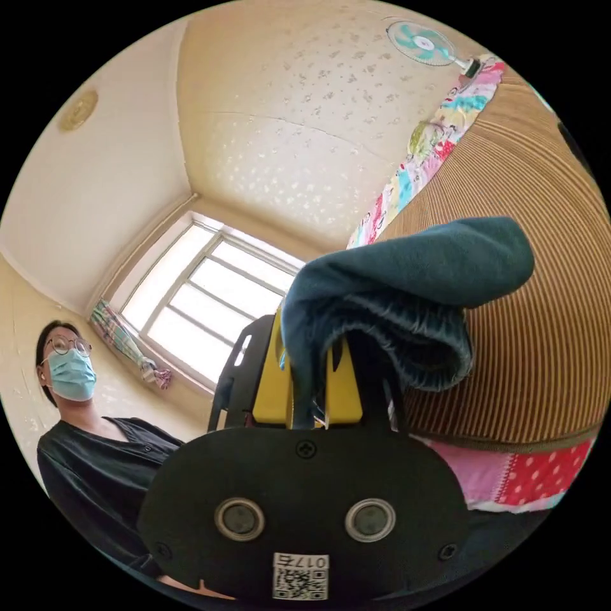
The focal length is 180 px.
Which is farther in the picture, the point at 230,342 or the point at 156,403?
the point at 230,342

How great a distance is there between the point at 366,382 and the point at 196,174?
287.4 centimetres

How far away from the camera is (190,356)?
62.76 inches

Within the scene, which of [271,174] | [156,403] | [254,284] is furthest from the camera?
[254,284]

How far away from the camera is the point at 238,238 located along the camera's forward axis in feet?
6.992

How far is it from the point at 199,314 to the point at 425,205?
209.4cm

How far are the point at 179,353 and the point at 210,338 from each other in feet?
1.264

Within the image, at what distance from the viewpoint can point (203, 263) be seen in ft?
6.561

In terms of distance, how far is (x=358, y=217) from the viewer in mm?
1530

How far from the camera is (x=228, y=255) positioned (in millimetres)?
2099

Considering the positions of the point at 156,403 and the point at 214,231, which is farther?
the point at 214,231

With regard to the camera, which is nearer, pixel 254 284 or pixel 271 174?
pixel 271 174

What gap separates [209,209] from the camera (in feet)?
6.569

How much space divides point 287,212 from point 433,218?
1.755m

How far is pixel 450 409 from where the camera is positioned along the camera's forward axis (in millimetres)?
158

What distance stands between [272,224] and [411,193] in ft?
5.805

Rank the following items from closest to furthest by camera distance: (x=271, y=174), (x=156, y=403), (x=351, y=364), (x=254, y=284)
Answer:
(x=351, y=364) < (x=156, y=403) < (x=271, y=174) < (x=254, y=284)

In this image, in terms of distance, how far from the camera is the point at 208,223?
2.089 m

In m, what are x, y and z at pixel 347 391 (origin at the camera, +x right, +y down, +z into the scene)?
(0.016, 0.032, 0.067)

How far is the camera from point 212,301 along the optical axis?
72.77 inches

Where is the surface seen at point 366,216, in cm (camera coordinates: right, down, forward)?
(53.7, -87.7, 144.3)

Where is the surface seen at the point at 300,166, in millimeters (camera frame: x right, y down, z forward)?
(-65, -1313, 1298)

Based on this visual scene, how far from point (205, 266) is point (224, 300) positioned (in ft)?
1.870
